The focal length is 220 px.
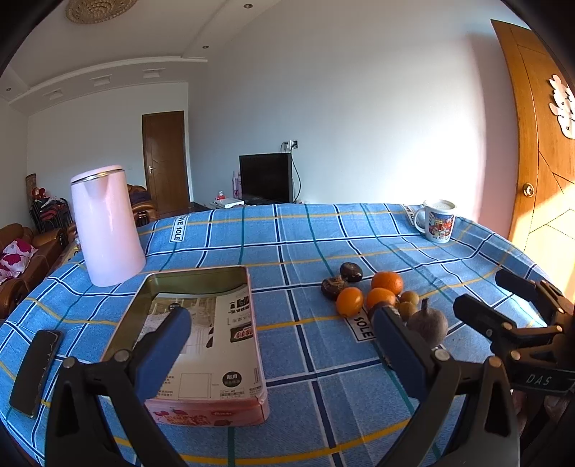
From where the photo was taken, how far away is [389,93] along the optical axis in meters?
1.005

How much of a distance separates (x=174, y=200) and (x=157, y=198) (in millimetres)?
372

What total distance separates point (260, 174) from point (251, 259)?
1.711m

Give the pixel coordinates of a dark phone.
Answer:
(36, 370)

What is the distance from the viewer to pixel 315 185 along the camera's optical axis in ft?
5.657

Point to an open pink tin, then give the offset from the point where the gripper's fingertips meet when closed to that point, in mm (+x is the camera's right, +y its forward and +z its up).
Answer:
[201,334], offset (-94, 103, -70)

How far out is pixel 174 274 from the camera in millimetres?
285

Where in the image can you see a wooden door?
[539, 162]

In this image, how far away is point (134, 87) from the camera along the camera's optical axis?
263.4 cm

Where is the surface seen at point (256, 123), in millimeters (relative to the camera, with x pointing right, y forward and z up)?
(-266, 2081, 1315)

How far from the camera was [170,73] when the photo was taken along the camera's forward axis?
2.664 metres

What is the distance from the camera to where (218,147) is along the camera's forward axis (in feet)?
9.443

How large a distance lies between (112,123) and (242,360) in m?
4.559

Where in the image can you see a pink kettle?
(106, 226)

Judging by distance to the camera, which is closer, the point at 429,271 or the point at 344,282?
the point at 344,282

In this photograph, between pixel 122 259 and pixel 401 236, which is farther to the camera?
pixel 401 236

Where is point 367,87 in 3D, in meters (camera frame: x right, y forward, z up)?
(0.572, 1.091, 1.048)

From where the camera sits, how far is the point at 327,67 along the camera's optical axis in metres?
1.234

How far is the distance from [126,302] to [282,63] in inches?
86.77

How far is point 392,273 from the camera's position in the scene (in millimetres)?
282
